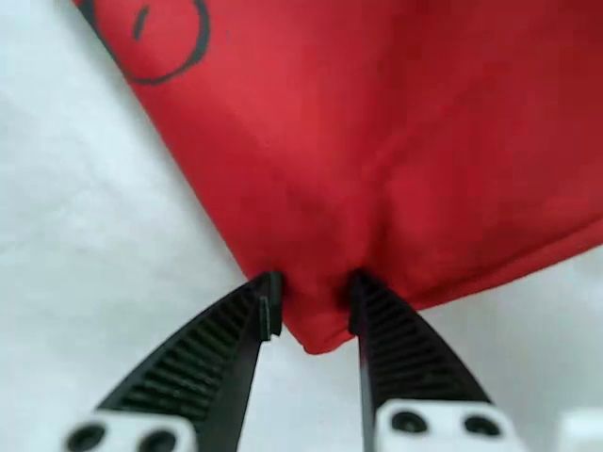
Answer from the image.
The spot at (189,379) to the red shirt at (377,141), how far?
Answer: 79 mm.
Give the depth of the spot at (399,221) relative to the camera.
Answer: 125 mm.
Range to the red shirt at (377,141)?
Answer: 121 mm.
